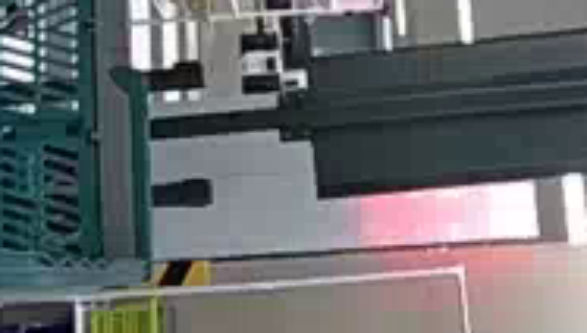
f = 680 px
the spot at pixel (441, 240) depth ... 224.9 centimetres
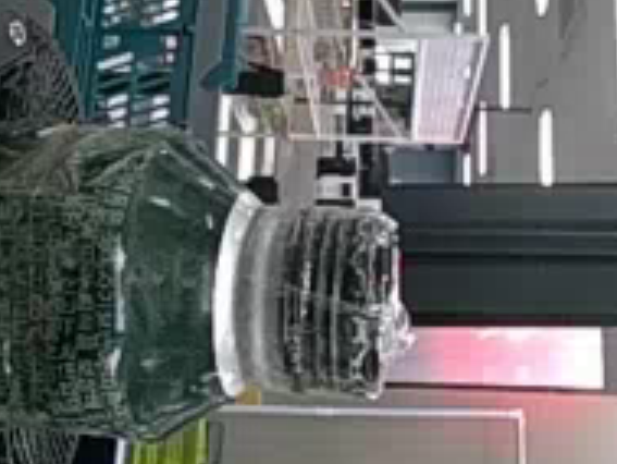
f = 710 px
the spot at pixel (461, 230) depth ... 152.7 centimetres
